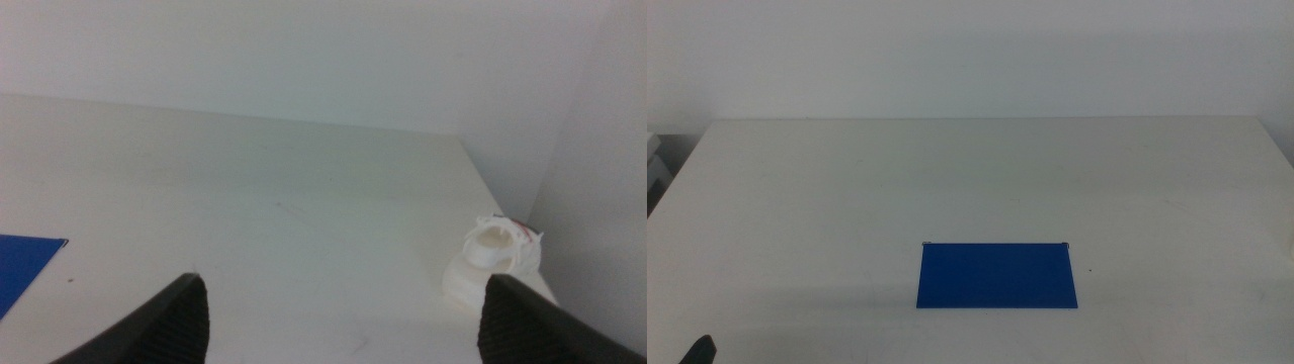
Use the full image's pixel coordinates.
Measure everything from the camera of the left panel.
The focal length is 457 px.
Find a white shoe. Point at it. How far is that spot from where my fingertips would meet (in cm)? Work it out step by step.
Where the fingertips would meet: pixel (349, 302), depth ≈ 11.9 cm
White shoe: pixel (493, 265), depth ≈ 35.5 cm
Ahead = object depth − fingertip depth = 35.5 − 11.9 = 23.6 cm
Right of the fingertips ≈ 12.5 cm
Down from the fingertips ≈ 3.4 cm
Straight-line distance = √(ahead² + right² + down²) = √(23.6² + 12.5² + 3.4²) = 26.9 cm
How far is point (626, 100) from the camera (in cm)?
56.1
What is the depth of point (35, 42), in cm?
61.1
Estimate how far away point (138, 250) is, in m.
0.379
